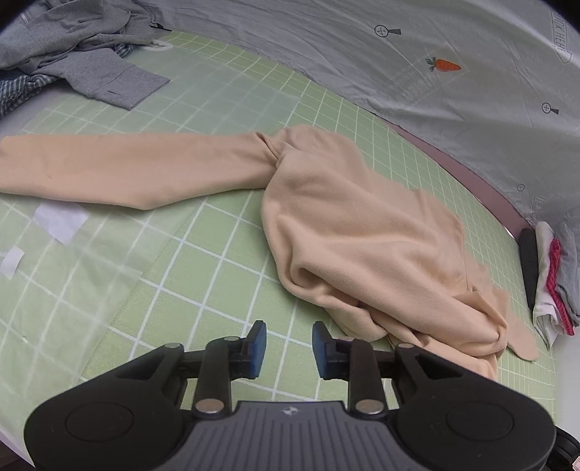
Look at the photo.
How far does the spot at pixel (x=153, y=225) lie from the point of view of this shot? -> That's 8.5 inches.
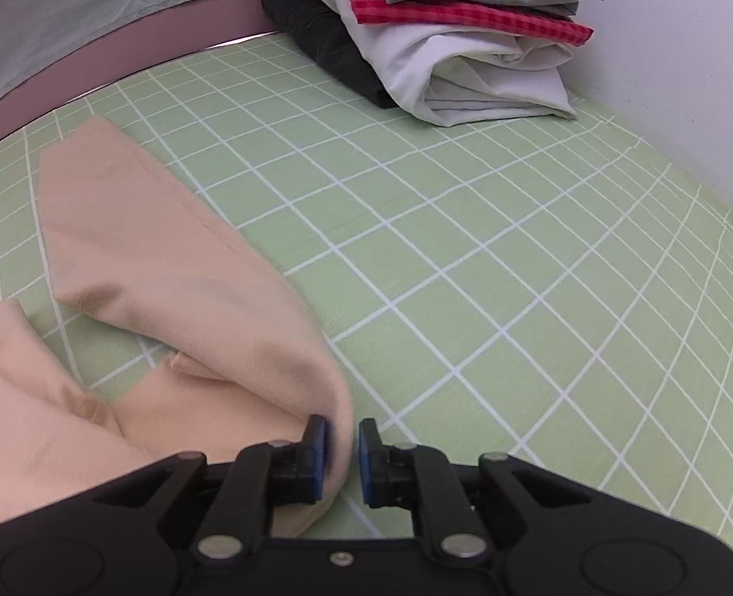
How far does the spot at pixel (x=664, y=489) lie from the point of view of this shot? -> That's 6.3 inches.
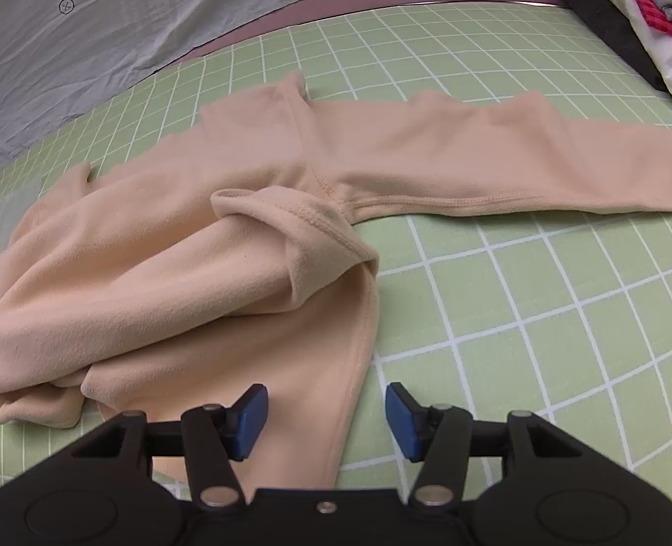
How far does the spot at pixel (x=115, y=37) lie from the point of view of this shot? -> That's 14.4 inches.
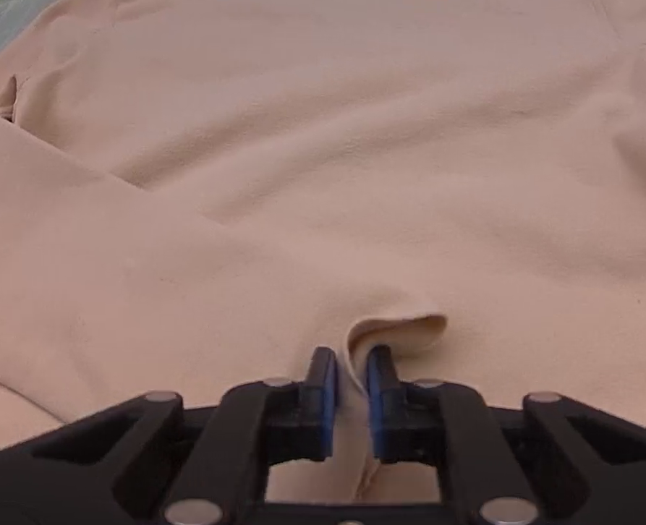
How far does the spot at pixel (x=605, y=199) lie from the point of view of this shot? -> That's 7.3 inches.
